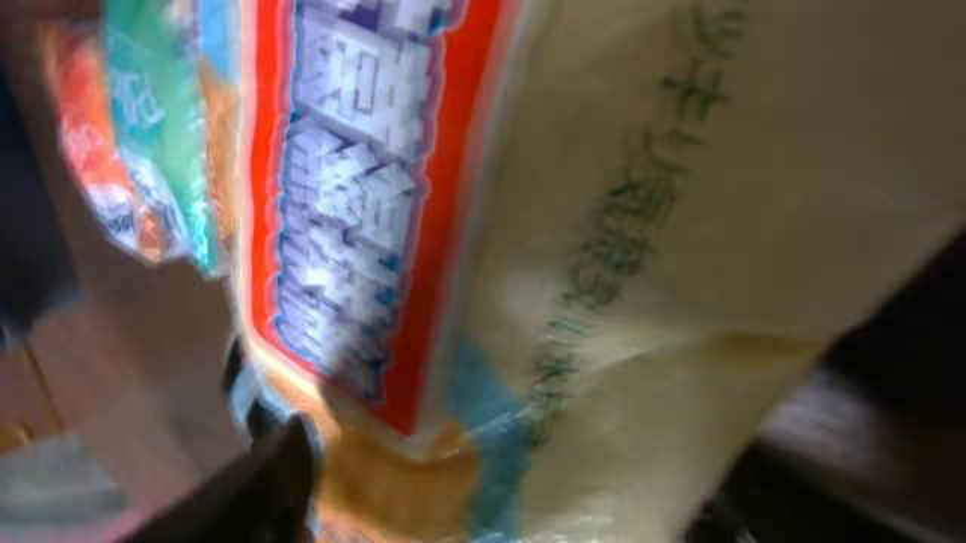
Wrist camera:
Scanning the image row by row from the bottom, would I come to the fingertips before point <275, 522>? no
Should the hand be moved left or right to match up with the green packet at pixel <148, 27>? left
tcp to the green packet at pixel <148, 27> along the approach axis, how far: 1.8 inches
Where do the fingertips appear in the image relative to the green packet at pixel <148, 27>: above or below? below
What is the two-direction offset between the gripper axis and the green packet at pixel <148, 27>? 2.8 inches left, then 3.0 inches up
